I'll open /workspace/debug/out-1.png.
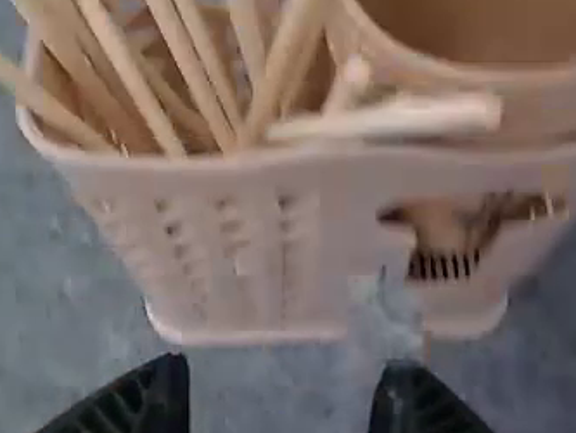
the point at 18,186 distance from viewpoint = 36.4 cm.
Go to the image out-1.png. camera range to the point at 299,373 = 31.4 cm.
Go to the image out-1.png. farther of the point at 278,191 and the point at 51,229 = The point at 51,229.
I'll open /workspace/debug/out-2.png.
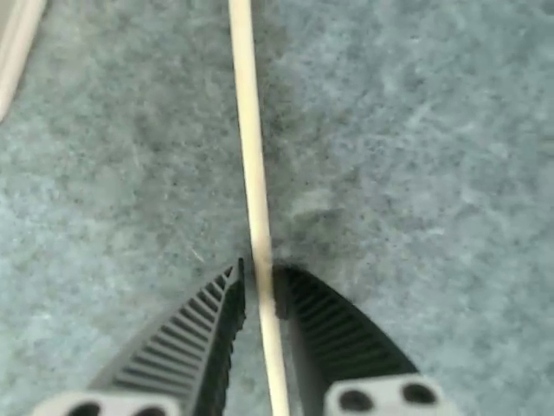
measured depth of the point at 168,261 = 12.5 cm.
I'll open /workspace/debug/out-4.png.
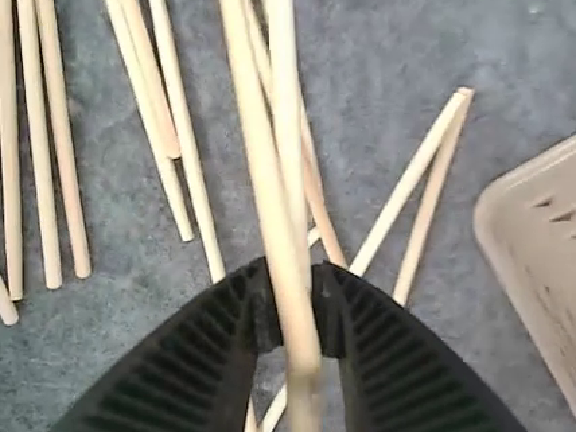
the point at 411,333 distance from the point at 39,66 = 17.4 cm.
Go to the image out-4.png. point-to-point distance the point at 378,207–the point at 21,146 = 13.5 cm.
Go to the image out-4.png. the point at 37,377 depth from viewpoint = 26.4 cm.
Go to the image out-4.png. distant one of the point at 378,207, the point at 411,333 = The point at 378,207.
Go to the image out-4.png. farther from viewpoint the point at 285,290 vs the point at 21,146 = The point at 21,146.
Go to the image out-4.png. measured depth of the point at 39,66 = 22.1 cm.
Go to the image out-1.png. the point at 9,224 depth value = 35.3 cm.
